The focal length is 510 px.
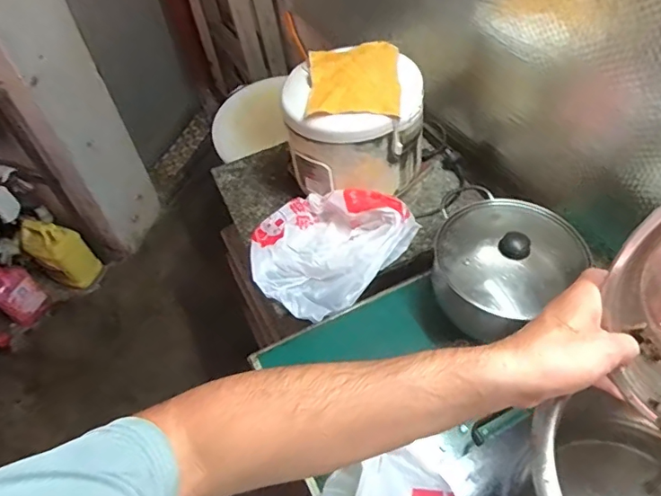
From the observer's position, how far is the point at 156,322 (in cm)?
210.5

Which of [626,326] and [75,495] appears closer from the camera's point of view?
[75,495]

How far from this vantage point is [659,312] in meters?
0.47

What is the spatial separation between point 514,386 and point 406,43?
0.95m

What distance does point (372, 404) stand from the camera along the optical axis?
0.36m

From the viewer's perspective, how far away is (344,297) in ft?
2.90

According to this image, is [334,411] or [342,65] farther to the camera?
[342,65]

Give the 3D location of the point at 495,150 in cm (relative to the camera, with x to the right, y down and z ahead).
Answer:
(36.6, -21.6, 112.3)

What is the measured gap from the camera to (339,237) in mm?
956

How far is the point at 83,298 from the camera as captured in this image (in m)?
2.21

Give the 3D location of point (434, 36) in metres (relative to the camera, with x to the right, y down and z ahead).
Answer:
(0.223, -0.456, 1.090)

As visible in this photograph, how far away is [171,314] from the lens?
82.18 inches

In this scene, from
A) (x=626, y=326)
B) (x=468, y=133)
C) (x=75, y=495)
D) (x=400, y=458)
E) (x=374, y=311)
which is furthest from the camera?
(x=468, y=133)

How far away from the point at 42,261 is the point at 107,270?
28.0 cm

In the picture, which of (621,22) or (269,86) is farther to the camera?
(269,86)

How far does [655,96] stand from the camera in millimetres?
667

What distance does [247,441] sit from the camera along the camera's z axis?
351 millimetres

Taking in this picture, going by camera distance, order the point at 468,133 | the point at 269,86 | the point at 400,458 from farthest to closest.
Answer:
the point at 269,86 → the point at 468,133 → the point at 400,458

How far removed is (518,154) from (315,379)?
0.87m

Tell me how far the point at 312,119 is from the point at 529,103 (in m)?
0.45

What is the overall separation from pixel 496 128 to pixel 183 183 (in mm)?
1593

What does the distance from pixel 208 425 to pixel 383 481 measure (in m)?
0.32

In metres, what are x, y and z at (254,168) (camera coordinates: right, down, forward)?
(-0.180, -0.189, 1.203)
